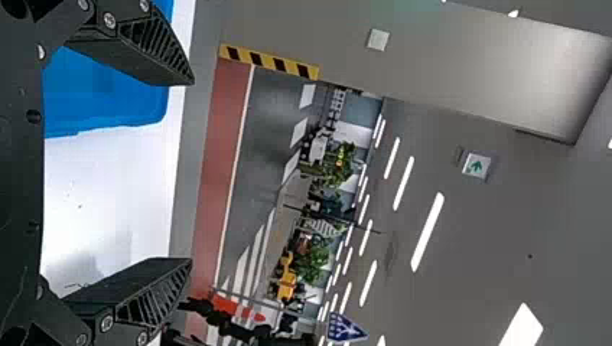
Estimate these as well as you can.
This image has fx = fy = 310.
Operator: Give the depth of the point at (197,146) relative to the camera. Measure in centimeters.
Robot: 248.8 cm
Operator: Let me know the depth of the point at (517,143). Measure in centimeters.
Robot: 287.8 cm
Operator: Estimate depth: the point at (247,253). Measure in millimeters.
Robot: 5543 mm
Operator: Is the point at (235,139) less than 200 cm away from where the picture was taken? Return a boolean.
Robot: false
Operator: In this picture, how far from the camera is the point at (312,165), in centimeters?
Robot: 977.5 cm
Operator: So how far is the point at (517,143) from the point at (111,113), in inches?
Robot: 131.0 in
